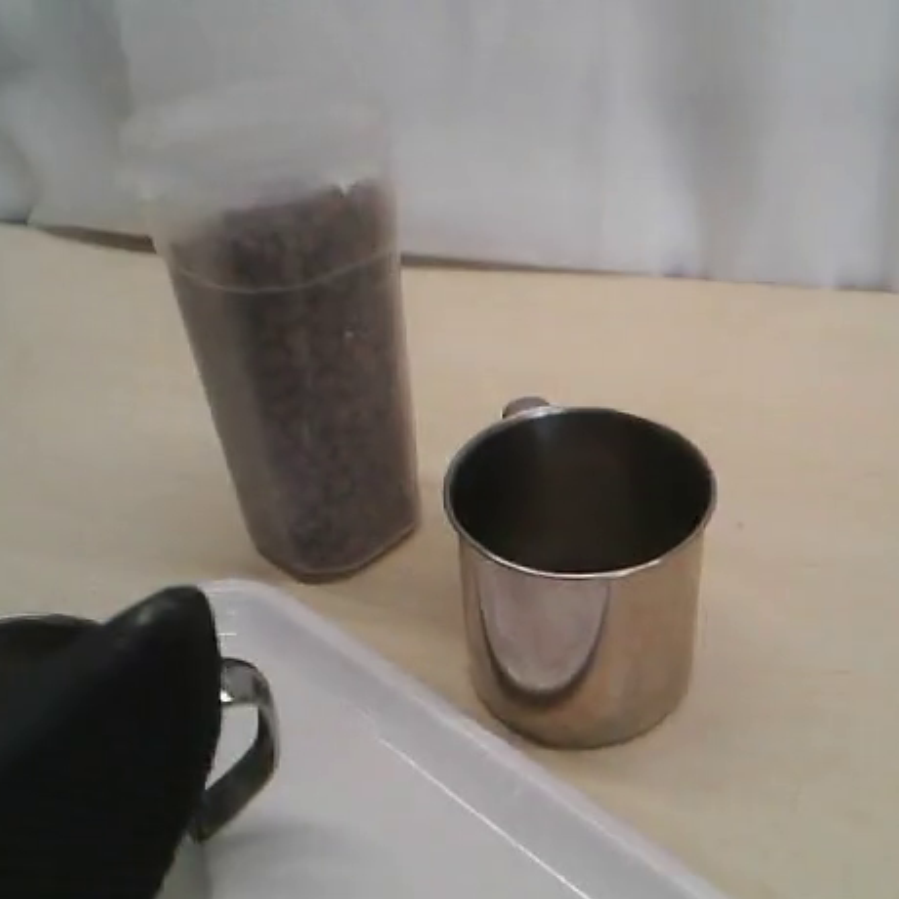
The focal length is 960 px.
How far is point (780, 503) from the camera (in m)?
0.409
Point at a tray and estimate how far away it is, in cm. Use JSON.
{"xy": [403, 821], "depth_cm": 28.5}
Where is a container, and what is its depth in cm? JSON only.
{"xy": [262, 176], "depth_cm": 28.8}
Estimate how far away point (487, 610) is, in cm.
28.2
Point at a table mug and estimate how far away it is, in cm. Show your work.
Position in the image: (581, 507)
Opposite edges: (544, 744), (591, 407)
Span in the image = √((591 - 544)² + (744 - 407)²) = 340 px
Real span ≈ 11.0 cm
Distance from the camera = focal length × real span / span in the image = 960 × 11.0 / 340 = 31.1 cm
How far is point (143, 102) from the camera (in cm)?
59.5
